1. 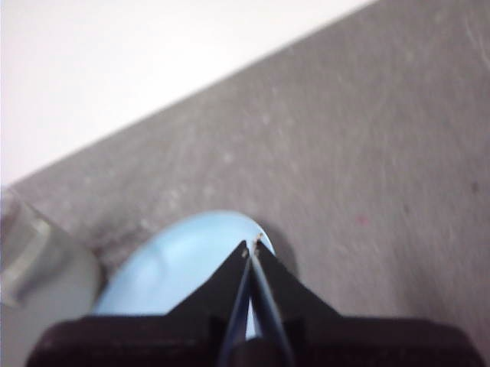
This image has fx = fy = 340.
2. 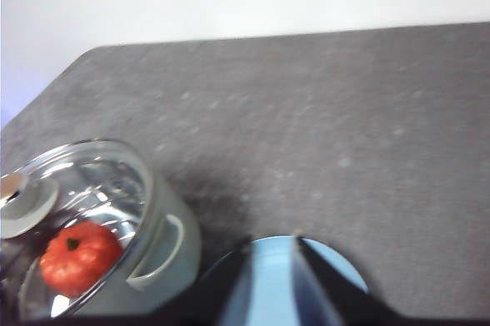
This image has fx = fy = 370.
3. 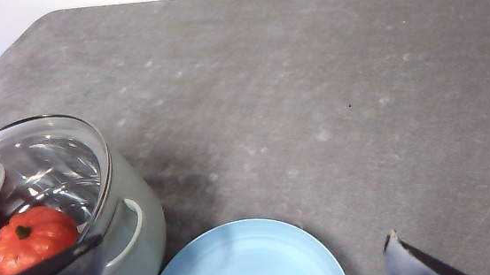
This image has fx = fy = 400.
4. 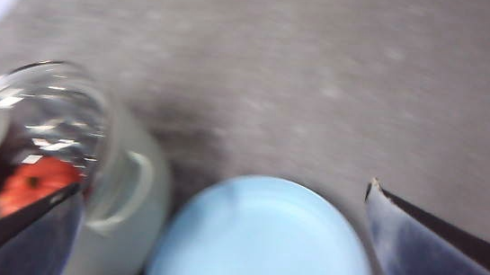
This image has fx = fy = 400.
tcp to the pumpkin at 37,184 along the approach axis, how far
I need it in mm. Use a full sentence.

Along where the gripper points, the separation between its tips and the pumpkin at 37,184 is 222 mm.

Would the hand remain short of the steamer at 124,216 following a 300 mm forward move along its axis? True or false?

False

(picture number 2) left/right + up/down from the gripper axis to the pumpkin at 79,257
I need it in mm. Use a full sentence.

The horizontal and vertical correction to target the pumpkin at 79,257 is 195 mm left and 146 mm down.

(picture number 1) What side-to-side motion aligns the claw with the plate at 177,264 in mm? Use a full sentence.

The sideways correction needed to align the end effector with the plate at 177,264 is 79 mm left.

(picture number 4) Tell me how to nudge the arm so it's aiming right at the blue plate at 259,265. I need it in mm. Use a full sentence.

You point straight at the blue plate at 259,265 after moving 32 mm right and 197 mm down.

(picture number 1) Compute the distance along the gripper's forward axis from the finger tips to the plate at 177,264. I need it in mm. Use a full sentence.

The approach-axis offset between the TCP and the plate at 177,264 is 201 mm.

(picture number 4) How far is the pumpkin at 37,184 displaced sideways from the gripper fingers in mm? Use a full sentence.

The side-to-side move that centers the gripper on the pumpkin at 37,184 is 178 mm left.

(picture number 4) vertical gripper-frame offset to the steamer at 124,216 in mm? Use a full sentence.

In the gripper frame, the vertical correction needed to align with the steamer at 124,216 is 118 mm down.

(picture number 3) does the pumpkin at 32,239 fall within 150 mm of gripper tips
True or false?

False

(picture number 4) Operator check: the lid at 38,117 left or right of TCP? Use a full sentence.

Relative to the end effector, the lid at 38,117 falls on the left.

